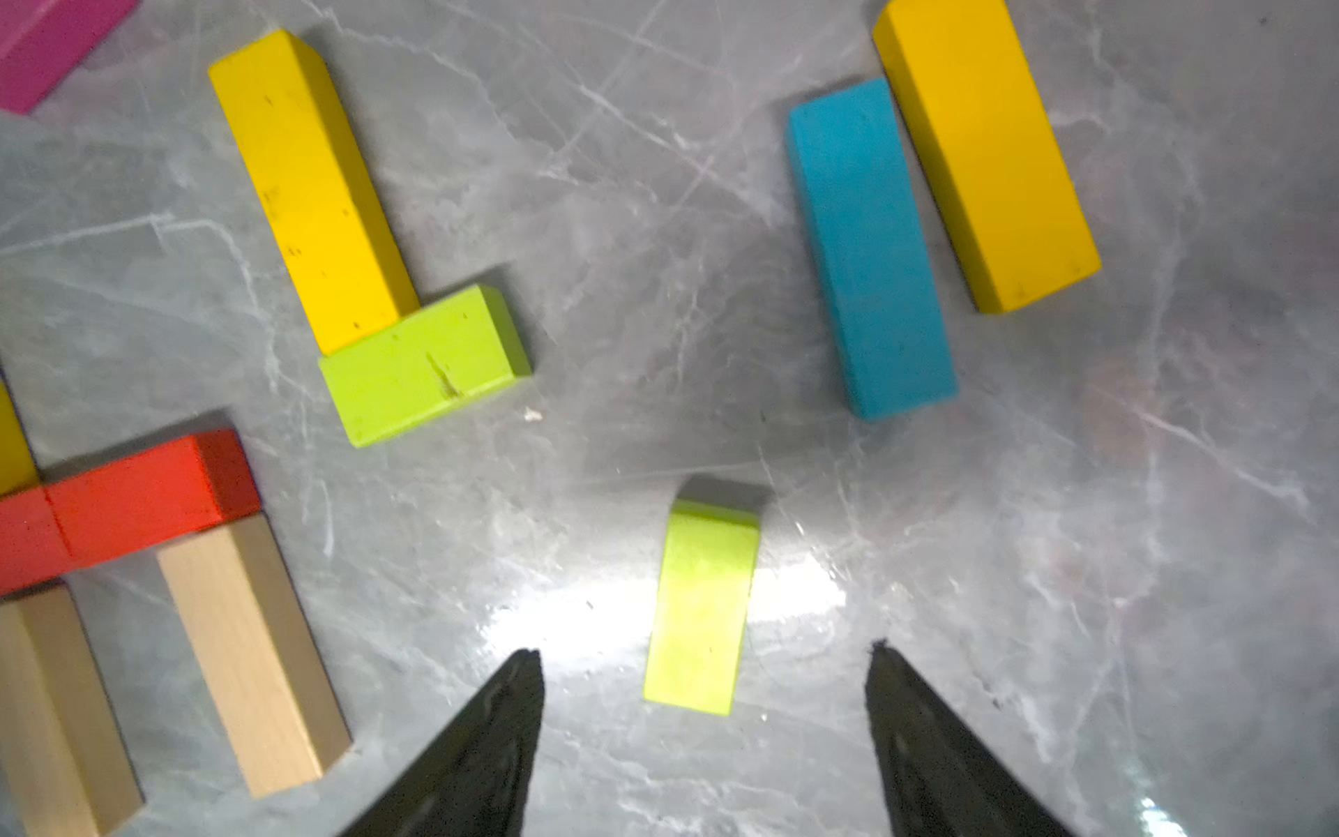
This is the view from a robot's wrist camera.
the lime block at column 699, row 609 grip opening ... 0.029m.
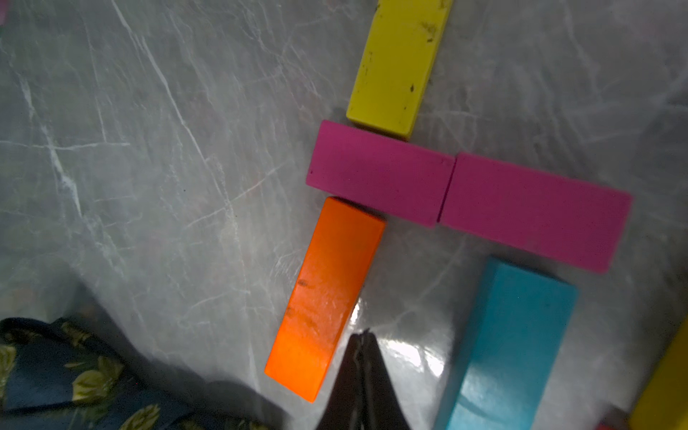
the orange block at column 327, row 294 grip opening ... 0.029m.
